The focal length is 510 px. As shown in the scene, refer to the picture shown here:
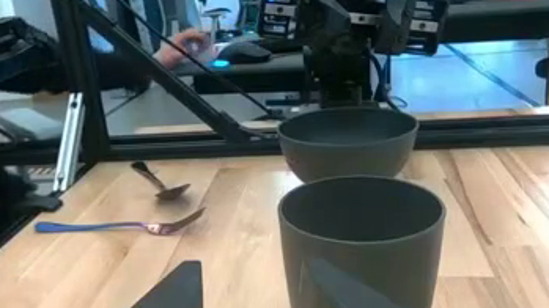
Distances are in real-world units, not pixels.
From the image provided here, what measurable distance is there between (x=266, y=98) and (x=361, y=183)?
2.603 ft

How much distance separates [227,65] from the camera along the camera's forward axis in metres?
1.09

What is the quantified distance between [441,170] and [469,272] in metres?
0.23

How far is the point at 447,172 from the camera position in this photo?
628 mm

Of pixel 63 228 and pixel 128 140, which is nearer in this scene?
pixel 63 228

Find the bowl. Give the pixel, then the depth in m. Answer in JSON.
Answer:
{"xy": [348, 148], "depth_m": 0.508}

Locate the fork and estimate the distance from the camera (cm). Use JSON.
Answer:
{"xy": [125, 225], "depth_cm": 53.5}

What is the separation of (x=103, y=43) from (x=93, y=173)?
206 millimetres

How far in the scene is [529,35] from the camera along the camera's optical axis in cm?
95.1

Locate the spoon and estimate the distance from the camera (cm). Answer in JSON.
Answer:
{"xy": [161, 186], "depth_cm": 62.8}

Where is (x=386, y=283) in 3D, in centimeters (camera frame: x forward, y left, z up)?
(22.5, -4.8, -5.7)

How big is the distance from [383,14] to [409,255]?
0.34m

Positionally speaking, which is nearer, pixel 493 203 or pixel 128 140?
pixel 493 203

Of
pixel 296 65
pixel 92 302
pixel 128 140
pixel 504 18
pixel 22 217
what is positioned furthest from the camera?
pixel 296 65

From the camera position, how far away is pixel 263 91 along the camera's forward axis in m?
1.06

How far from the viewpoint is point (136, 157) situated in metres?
0.74

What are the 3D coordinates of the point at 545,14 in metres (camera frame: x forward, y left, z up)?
(0.929, -0.442, 0.227)

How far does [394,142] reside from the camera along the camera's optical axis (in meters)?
0.51

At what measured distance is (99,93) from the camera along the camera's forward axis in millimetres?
727

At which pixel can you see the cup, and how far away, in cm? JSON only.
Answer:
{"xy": [372, 256], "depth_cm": 21.9}

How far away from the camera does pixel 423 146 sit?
70.5 cm
